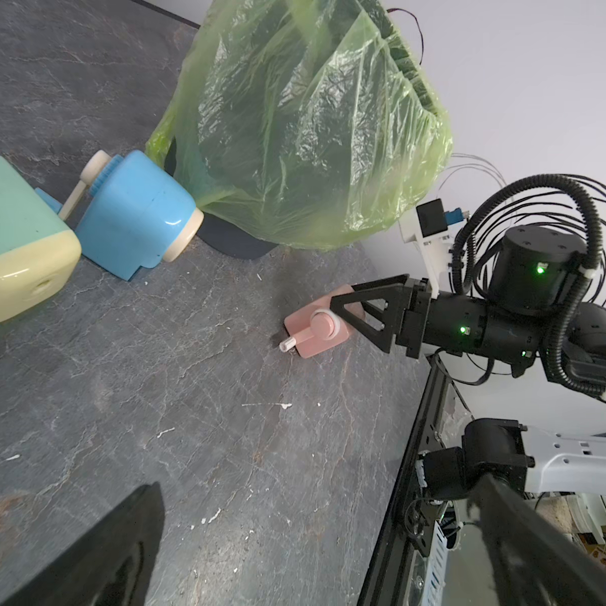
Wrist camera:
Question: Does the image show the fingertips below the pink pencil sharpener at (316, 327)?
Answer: Yes.

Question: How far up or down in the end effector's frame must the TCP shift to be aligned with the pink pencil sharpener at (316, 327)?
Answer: It's 4.2 inches down.

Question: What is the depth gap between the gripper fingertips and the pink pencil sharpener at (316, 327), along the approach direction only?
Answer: I'd say 10.7 inches.

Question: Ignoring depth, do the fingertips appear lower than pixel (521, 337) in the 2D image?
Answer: Yes.

